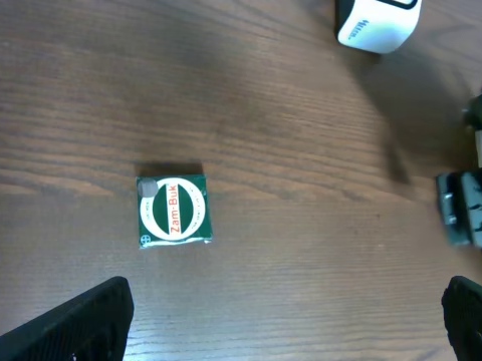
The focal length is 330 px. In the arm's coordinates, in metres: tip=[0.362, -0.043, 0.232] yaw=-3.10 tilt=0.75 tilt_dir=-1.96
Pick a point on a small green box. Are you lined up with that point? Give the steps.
Small green box: pixel (172, 196)
Going straight down, the gripper lands at: (193, 263)
Error right in the picture ≈ -0.025 m
Error up in the picture ≈ 0.061 m
Picture right, in the arm's axes = (cos(yaw), sin(yaw)) = (cos(-3.10), sin(-3.10)) = (-0.999, -0.042)
Picture up, in the arm's axes = (-sin(yaw), cos(yaw)) = (0.042, -0.999)
Move = error right × picture right + error up × picture up = -0.025 × (-0.999, -0.042) + 0.061 × (0.042, -0.999) = (0.028, -0.060) m
New position = tip + move = (0.362, -0.043) + (0.028, -0.060) = (0.390, -0.103) m
Length of the move = √(0.028² + (-0.060)²) = 0.066 m
Lined up (within 0.02 m)? 0.066 ≥ 0.02, so no
